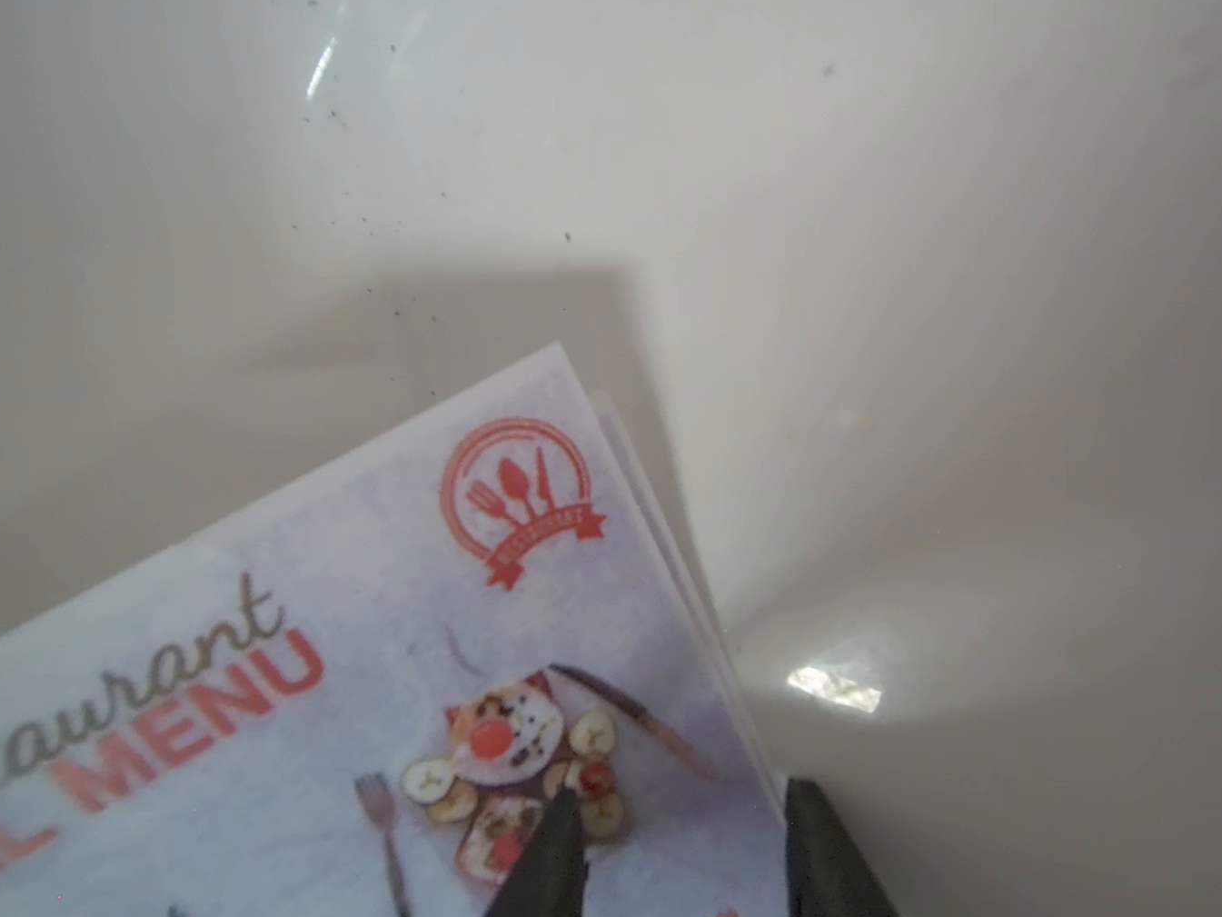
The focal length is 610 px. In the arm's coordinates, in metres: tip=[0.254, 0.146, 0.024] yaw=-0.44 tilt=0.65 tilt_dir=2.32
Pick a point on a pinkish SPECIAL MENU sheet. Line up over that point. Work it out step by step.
Pinkish SPECIAL MENU sheet: at (203, 806)
Spot straight below the gripper: (695, 822)
Error right in the picture ≈ -0.057 m
Error up in the picture ≈ 0.006 m
Picture right, in the arm's axes = (cos(yaw), sin(yaw)) = (cos(-0.44), sin(-0.44)) = (0.905, -0.426)
Picture up, in the arm's axes = (-sin(yaw), cos(yaw)) = (0.426, 0.905)
Move = error right · picture right + error up · picture up = -0.057 · (0.905, -0.426) + 0.006 · (0.426, 0.905) = (-0.049, 0.030) m
Target = tip + move = (0.254, 0.146) + (-0.049, 0.030) = (0.205, 0.176) m
Distance to move = √((-0.049)² + 0.030²) = 0.057 m
Lined up to begin with (within 0.02 m)? 0.057 ≥ 0.02, so no
